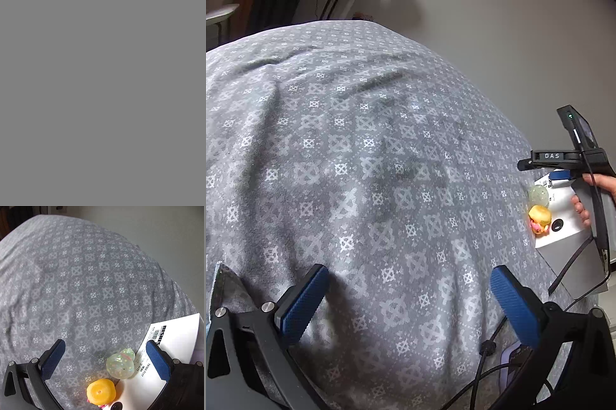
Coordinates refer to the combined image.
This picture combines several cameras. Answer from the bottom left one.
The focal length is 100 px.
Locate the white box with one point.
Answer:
(175, 331)

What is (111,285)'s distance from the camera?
6.51 inches

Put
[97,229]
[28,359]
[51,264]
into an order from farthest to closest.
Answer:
[97,229] > [51,264] > [28,359]

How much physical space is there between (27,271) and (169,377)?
251 millimetres

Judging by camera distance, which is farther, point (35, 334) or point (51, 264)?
point (51, 264)

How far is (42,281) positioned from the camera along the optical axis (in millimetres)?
141

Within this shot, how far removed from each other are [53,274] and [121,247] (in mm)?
161

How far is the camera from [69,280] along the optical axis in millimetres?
151

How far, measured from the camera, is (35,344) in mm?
115

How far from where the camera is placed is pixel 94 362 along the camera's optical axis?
129 millimetres

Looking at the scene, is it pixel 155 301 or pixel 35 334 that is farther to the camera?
pixel 155 301

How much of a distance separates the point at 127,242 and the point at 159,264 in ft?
0.342

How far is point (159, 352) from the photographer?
7.2cm

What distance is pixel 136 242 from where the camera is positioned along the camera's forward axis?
209 mm

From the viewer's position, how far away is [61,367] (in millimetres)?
116

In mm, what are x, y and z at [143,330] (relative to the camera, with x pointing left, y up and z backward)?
(-75, -40, -158)

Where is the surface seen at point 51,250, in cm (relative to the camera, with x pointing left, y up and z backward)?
(10.6, 12.3, -15.8)

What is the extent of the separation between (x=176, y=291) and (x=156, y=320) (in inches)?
4.68
